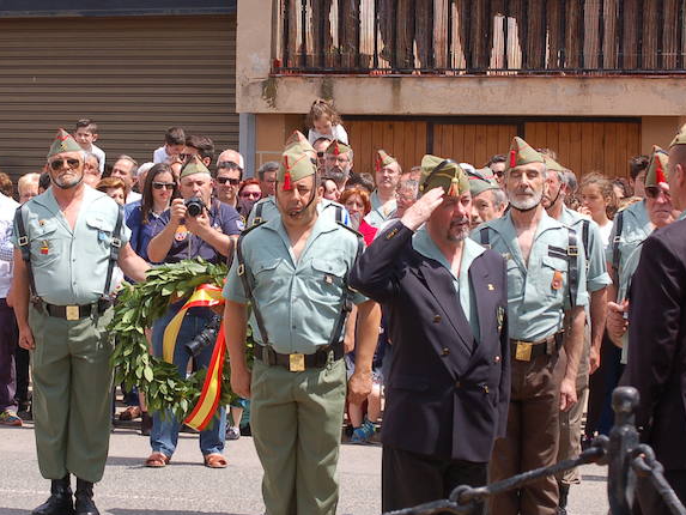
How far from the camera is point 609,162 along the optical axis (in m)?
16.7

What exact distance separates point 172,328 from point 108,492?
3.82 ft

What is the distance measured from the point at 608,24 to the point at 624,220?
602 cm

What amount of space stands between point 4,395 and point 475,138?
6.78m

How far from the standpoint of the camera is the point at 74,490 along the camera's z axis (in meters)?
9.50

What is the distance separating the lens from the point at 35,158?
1950cm

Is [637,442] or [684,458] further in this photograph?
[684,458]

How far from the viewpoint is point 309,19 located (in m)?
16.7

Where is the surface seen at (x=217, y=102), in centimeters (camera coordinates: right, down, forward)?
(-156, -192, 1844)

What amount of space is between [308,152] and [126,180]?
6290mm

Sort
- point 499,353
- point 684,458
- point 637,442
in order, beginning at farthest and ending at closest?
point 499,353 → point 684,458 → point 637,442

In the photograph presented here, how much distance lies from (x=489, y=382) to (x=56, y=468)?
3.30 metres

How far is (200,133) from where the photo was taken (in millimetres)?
18506

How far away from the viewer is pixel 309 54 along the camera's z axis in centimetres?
1680

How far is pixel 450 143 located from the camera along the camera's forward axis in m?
17.1

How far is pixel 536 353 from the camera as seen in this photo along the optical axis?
7.49 m

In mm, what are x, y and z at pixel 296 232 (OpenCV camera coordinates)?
(-238, -125, 7613)

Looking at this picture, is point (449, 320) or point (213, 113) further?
point (213, 113)

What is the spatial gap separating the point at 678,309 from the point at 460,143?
1144 centimetres

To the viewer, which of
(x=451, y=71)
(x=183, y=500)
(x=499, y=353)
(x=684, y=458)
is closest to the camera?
(x=684, y=458)

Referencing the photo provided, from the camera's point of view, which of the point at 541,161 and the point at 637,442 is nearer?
the point at 637,442

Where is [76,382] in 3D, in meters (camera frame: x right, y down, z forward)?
(-1.61, 0.75, 8.97)

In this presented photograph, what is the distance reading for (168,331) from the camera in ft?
32.7
